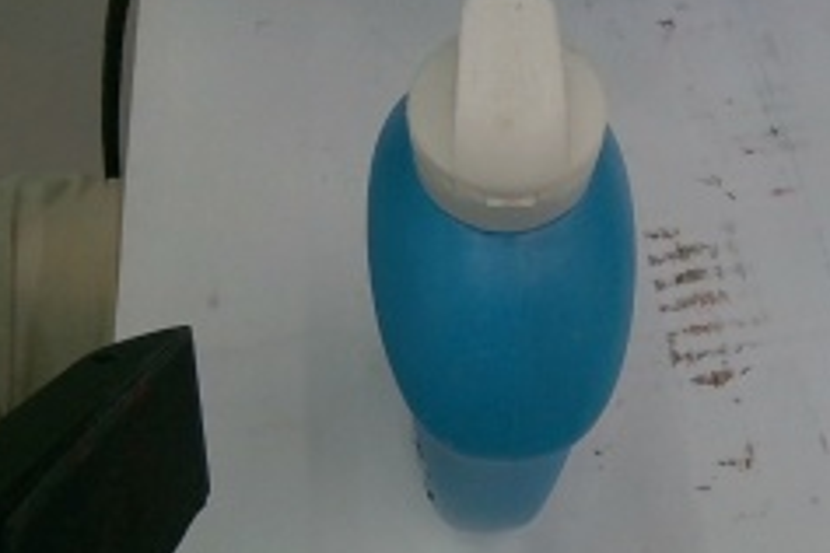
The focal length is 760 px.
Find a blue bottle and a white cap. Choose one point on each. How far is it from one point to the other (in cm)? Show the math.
Blue bottle: at (502, 201), depth ≈ 12.1 cm
White cap: at (506, 110), depth ≈ 11.5 cm
Difference across the image ≈ 1.3 cm
Depth difference = 12.1 − 11.5 = 0.6 cm
Straight-line distance = √(difference across the image² + depth difference²) = √(1.3² + 0.6²) = 1.4 cm
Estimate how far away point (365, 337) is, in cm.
31.0
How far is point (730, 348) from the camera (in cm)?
30.8
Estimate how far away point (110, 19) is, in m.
0.432
